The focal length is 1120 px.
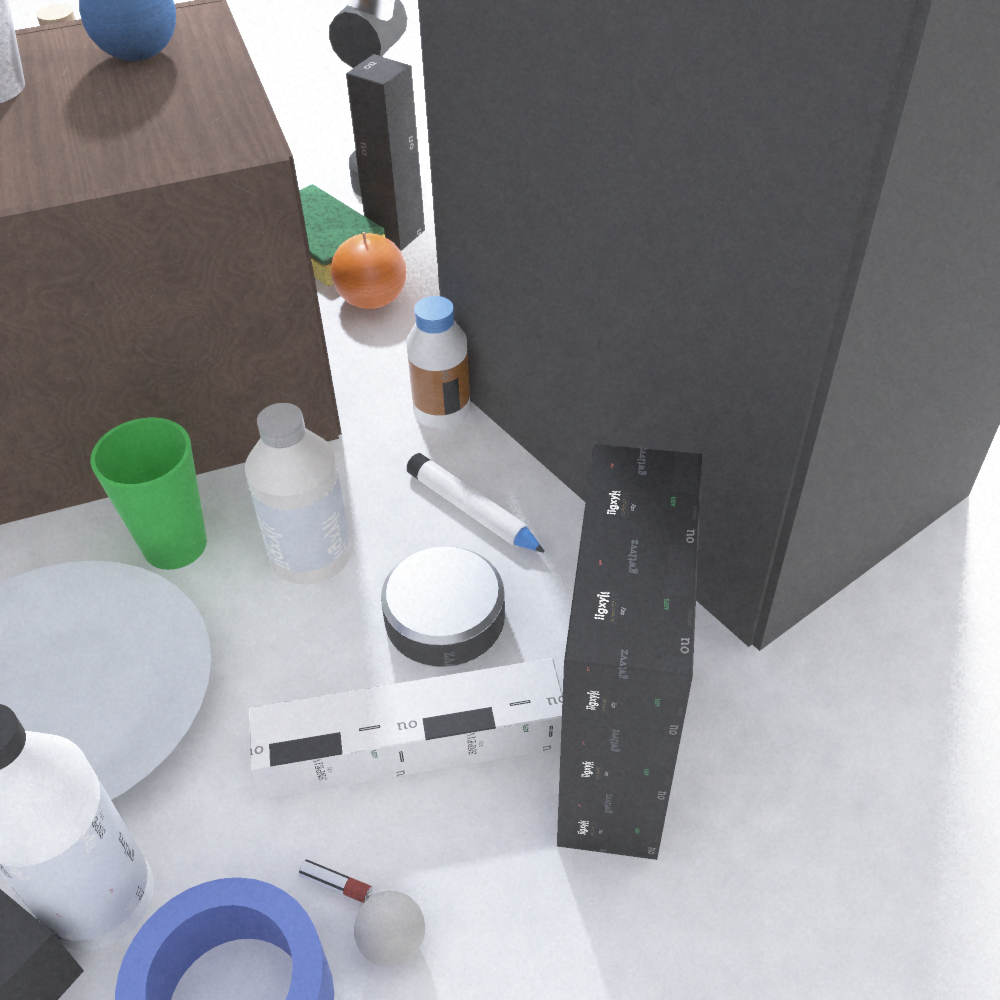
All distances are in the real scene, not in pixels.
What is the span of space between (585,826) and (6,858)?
310mm

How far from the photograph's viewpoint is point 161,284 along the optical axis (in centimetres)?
76.3

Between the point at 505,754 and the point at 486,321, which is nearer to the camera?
the point at 505,754

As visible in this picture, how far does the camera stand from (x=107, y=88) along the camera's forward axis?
80.0 centimetres

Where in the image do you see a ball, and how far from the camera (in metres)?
(389, 928), 0.608 metres

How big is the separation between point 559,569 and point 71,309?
384 mm

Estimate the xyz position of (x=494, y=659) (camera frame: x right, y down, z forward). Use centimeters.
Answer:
(-0.4, 11.0, 77.0)

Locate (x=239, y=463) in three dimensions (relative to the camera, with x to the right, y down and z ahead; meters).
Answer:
(-0.210, -0.029, 0.901)

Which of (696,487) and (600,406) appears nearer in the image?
(696,487)

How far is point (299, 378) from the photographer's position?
861 millimetres

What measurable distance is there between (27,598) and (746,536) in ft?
1.64

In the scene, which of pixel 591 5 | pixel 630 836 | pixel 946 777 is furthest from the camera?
pixel 946 777

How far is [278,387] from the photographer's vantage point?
0.86 meters

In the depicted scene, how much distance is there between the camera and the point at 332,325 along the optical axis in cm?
101.8

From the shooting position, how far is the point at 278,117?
1270 millimetres

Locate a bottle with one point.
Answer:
[438, 365]

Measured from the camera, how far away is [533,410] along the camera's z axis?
2.832ft

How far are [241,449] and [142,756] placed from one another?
27.5 cm

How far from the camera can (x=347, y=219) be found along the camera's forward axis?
1.08 metres
